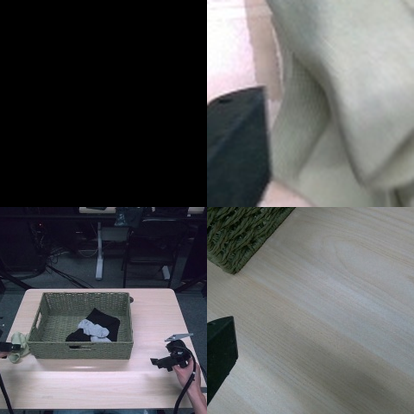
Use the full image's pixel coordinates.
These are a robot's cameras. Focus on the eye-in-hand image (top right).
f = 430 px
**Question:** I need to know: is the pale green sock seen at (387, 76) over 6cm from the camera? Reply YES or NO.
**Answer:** YES

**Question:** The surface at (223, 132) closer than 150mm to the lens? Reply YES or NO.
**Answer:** YES

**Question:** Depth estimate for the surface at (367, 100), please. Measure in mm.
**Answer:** 131mm

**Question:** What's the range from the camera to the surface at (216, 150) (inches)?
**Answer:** 3.1in

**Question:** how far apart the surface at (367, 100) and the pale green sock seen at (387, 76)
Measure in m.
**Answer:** 0.010m

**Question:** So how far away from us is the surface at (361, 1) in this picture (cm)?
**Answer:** 13.6cm

